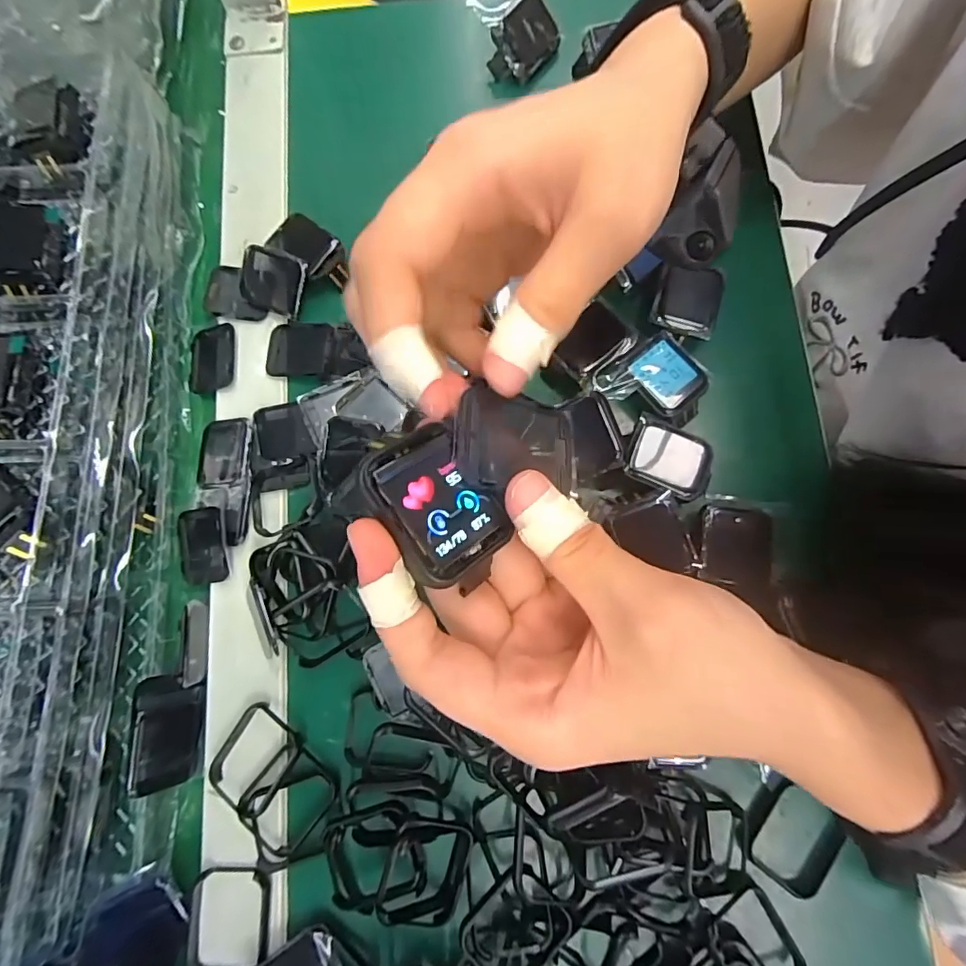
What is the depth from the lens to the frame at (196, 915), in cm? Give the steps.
Edges: (208, 868), (208, 965)
Real size across the line of sight ≈ 4.6 cm
Apparent size = 965 - 868 = 97 px
Focal length ≈ 500 px
Distance = focal length · real size / apparent size = 500 · 4.6 / 97 = 23.7 cm
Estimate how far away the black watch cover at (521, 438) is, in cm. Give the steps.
Edges: (452, 437), (572, 437)
Real size across the line of sight ≈ 3.8 cm
Apparent size = 572 - 452 = 120 px
Distance = focal length · real size / apparent size = 500 · 3.8 / 120 = 15.8 cm
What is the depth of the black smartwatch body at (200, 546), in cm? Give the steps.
Edges: (198, 507), (207, 585)
Real size across the line of sight ≈ 4.2 cm
Apparent size = √((207 - 198)² + (585 - 507)²) = 79 px
Distance = focal length · real size / apparent size = 500 · 4.2 / 79 = 26.6 cm
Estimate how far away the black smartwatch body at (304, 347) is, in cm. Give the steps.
Edges: (267, 351), (332, 351)
Real size across the line of sight ≈ 3.7 cm
Apparent size = 332 - 267 = 65 px
Distance = focal length · real size / apparent size = 500 · 3.7 / 65 = 28.5 cm
